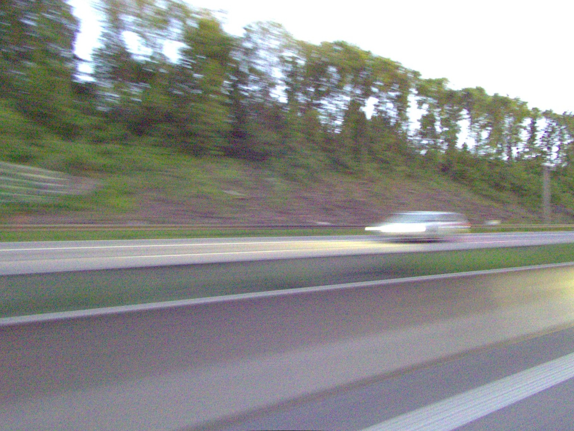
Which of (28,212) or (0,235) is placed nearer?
(0,235)

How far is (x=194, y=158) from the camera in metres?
46.9

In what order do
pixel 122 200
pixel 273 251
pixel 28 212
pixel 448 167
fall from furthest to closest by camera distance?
pixel 448 167
pixel 122 200
pixel 28 212
pixel 273 251

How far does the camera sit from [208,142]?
5211 cm

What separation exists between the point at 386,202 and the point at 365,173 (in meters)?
10.1

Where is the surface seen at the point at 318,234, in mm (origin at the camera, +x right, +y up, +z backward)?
(2222, -1310, -25073)

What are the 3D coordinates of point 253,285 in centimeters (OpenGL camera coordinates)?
(-39, -79, -410)

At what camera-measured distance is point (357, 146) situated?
70480 mm

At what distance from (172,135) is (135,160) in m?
11.4

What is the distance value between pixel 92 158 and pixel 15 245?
80.4ft

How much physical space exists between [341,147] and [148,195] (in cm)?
4099

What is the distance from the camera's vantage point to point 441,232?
2058 centimetres

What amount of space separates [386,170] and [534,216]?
27.6m

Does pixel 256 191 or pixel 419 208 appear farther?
pixel 419 208

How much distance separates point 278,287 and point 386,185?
55138 millimetres

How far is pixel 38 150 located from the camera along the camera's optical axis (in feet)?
120

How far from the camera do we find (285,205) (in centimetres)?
3918

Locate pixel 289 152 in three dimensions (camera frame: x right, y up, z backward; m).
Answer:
(0.36, 8.72, -50.88)

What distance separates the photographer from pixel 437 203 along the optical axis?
54.0m

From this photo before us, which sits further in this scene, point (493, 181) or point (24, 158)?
point (493, 181)

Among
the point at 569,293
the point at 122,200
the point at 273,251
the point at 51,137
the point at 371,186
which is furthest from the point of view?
the point at 371,186

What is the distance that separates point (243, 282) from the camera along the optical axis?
429 centimetres

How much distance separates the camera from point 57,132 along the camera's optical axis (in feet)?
139
